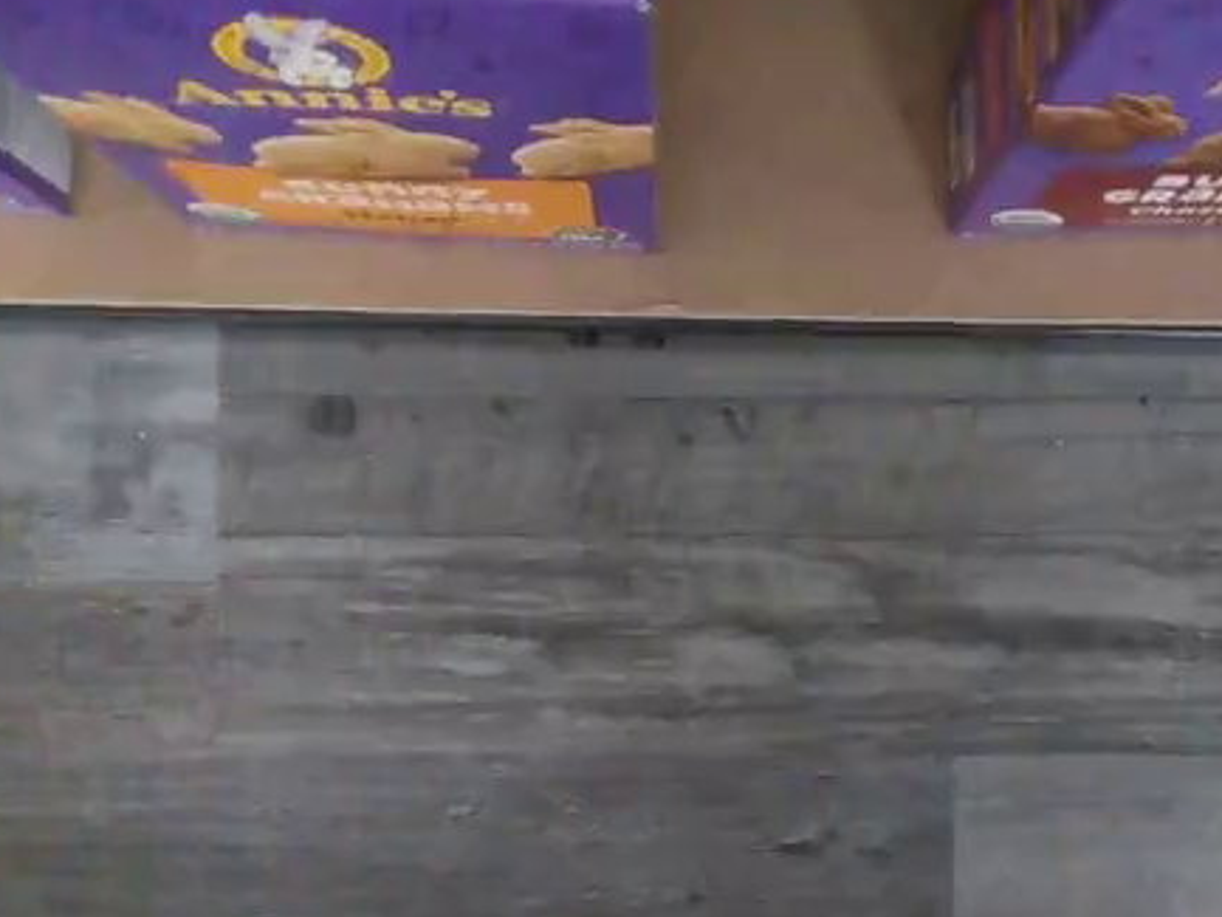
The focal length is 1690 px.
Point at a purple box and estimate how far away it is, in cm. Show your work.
Position in the image: (379, 71)
Edge pixels: (23, 79), (653, 79)
Span in the image = 653 − 23 = 630 px
Real span ≈ 13.4 cm
Distance = focal length × real span ÷ span in the image = 1690 × 13.4 ÷ 630 = 35.9 cm
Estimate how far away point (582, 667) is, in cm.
57.6
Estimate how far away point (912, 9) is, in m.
0.52
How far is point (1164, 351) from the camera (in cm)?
58.8
